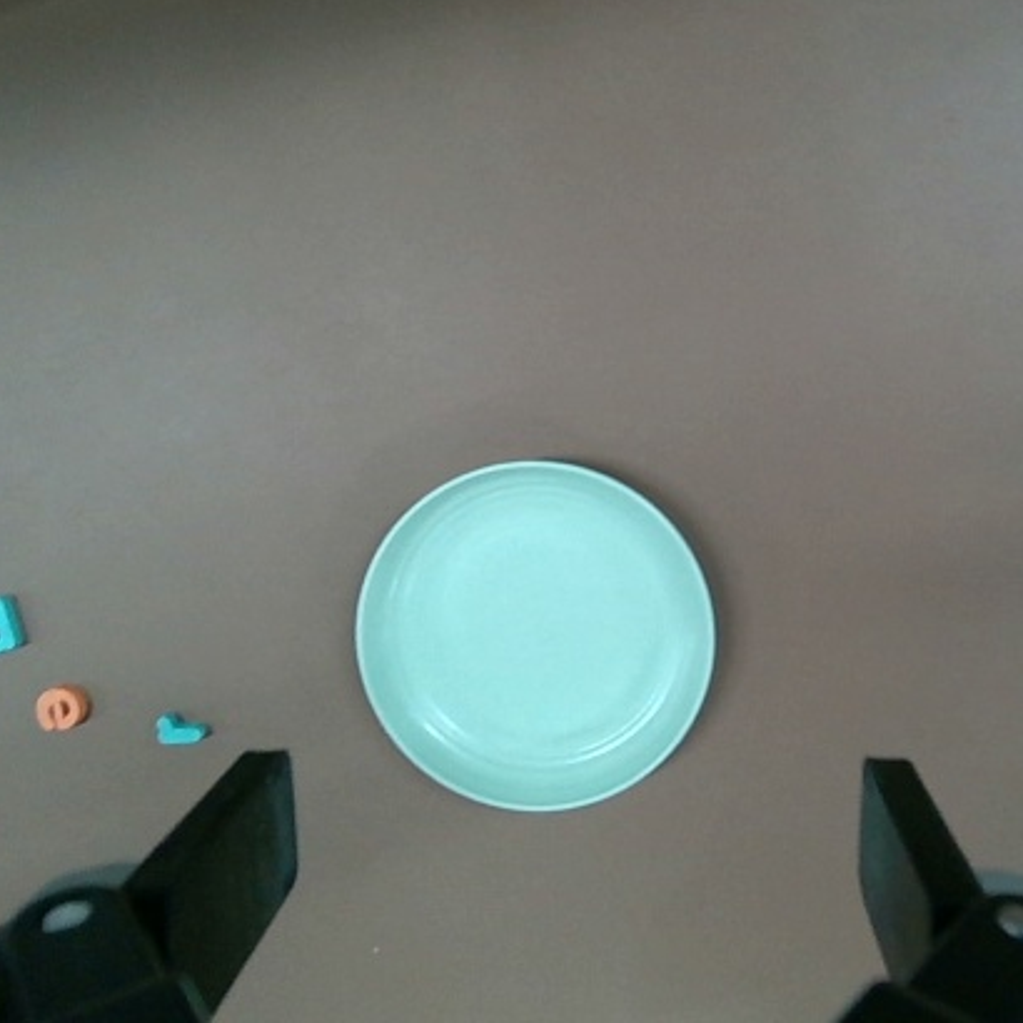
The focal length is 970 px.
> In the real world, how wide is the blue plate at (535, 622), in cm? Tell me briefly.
The width of the blue plate at (535, 622) is 19.8 cm.
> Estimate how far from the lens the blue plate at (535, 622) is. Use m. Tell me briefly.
Relative to the camera, the blue plate at (535, 622) sits at a depth of 0.555 m.
